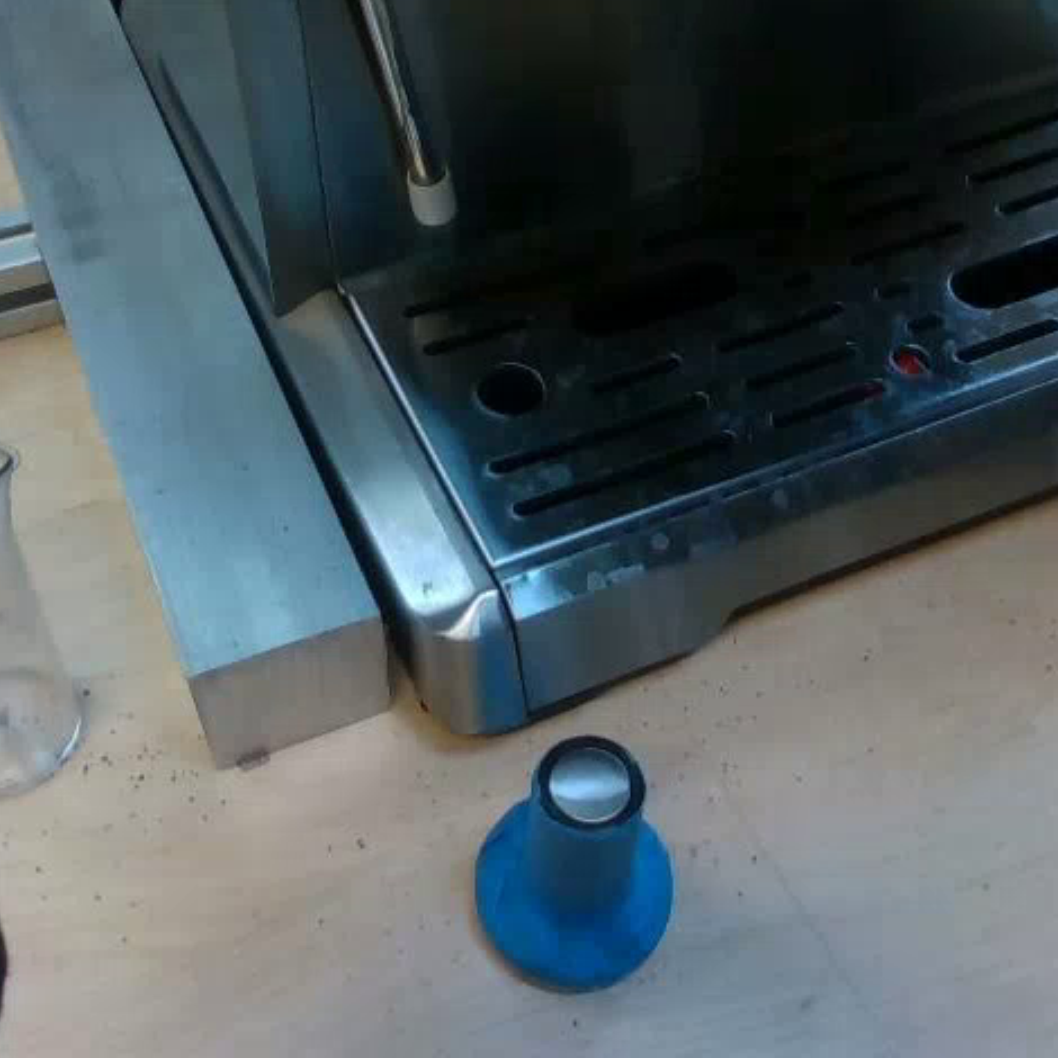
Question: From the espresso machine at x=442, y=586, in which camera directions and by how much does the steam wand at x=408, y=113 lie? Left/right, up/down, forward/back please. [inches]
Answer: left by 0.4 inches; up by 4.9 inches; forward by 0.6 inches

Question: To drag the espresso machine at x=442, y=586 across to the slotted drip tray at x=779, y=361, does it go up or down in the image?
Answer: up

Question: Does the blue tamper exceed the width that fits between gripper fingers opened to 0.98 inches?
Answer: yes

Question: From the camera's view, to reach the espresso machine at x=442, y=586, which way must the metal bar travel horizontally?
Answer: right

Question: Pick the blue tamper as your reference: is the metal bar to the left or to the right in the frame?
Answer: left

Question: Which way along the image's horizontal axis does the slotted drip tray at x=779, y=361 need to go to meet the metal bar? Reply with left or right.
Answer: left

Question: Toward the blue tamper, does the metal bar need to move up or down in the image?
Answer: down

